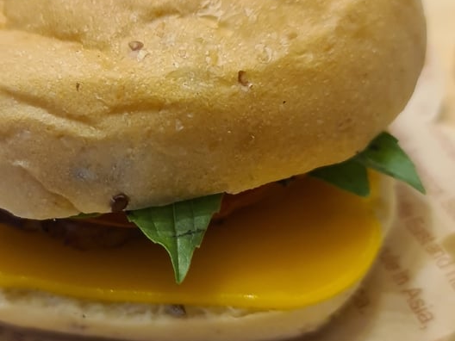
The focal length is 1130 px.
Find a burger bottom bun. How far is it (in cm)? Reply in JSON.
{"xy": [160, 314], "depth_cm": 22.4}
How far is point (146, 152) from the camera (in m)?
0.204
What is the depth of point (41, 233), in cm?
23.4
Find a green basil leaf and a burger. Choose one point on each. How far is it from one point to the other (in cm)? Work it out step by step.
Green basil leaf: pixel (375, 160), depth ≈ 22.5 cm
Burger: pixel (155, 95), depth ≈ 20.3 cm
Offset in the image plane ≈ 4.6 cm
Depth offset = 22.5 - 20.3 = 2.2 cm
Total distance = √(offset in the image plane² + depth offset²) = √(4.6² + 2.2²) = 5.1 cm
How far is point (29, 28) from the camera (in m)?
0.219
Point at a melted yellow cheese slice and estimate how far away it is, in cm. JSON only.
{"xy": [220, 273], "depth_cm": 22.3}
